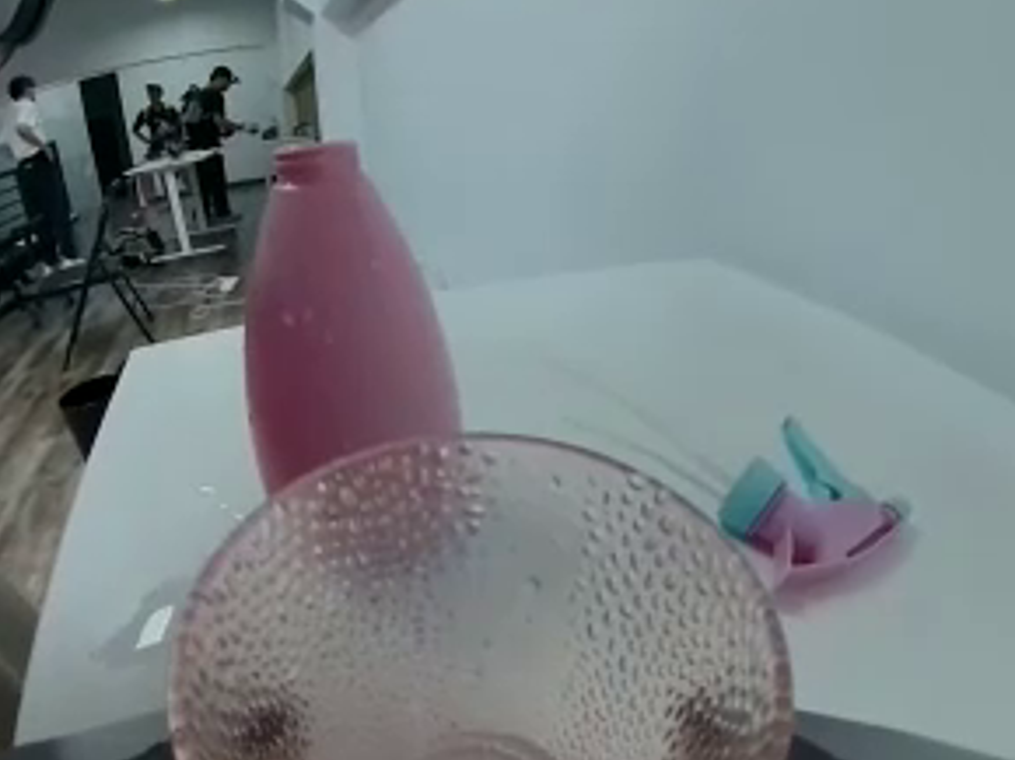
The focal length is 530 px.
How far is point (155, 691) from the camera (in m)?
0.160
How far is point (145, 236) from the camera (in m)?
3.521
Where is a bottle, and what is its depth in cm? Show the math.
Position in the image: (348, 365)
Edge pixels: (246, 332), (419, 277)
Size in pixels = √((419 − 246)² + (332 − 277)²) = 182 px
Real size ≈ 6.0 cm
Distance from the camera = focal length × real size / size in pixels = 530 × 6.0 / 182 = 17.5 cm
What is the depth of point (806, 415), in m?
0.290
